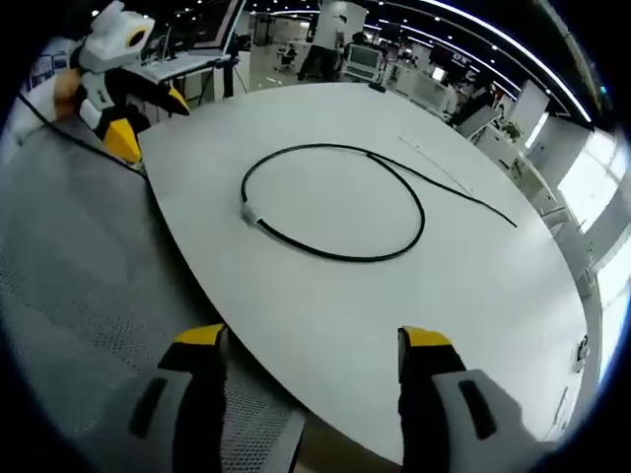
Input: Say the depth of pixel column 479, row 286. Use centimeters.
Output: It's about 26.9 cm away.
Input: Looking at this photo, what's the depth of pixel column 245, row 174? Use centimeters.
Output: The depth is 30.0 cm.
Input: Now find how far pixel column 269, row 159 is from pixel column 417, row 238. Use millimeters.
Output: Best guess: 280 mm.
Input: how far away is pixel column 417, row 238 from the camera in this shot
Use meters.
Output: Roughly 0.292 m.
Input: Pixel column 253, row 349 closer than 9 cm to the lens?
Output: No
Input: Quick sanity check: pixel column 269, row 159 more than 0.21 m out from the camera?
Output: Yes
